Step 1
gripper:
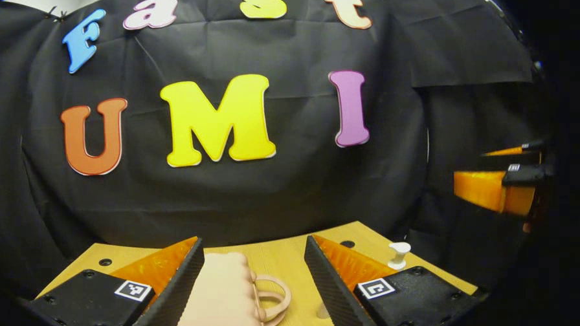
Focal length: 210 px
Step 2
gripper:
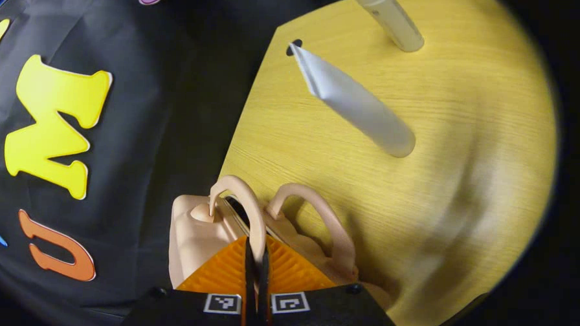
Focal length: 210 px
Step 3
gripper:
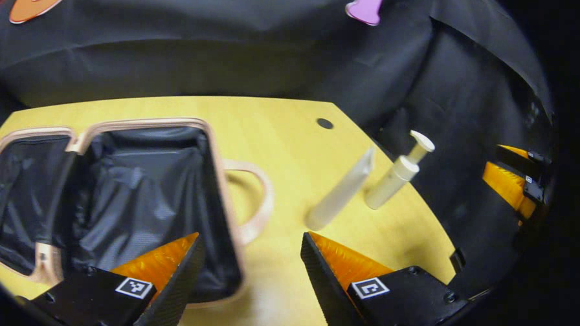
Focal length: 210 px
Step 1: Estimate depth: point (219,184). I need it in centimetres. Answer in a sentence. I'd say 61.8 cm.
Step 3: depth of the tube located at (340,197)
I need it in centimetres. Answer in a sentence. It's 26.2 cm away.
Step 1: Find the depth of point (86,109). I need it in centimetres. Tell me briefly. Looks like 45.7 cm.
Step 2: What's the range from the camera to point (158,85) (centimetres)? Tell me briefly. Somewhere near 37.6 cm.
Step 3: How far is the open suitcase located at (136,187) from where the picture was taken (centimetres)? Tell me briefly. Maybe 25.1 cm.
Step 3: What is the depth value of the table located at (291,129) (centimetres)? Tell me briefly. Somewhere near 50.8 cm.
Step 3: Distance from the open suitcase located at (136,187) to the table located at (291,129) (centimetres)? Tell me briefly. Roughly 37.7 cm in a straight line.
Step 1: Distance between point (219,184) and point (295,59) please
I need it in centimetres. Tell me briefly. Looks like 54.0 cm.
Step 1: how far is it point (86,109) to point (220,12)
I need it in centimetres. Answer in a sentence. My estimate is 64.8 cm.
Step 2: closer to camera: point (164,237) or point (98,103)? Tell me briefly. Point (98,103).
